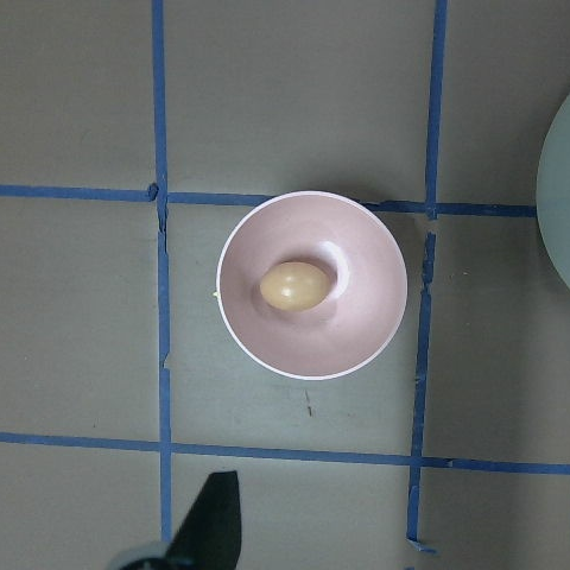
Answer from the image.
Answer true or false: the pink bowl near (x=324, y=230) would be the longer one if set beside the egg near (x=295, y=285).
true

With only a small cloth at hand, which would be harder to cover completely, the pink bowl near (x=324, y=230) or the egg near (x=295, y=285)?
the pink bowl

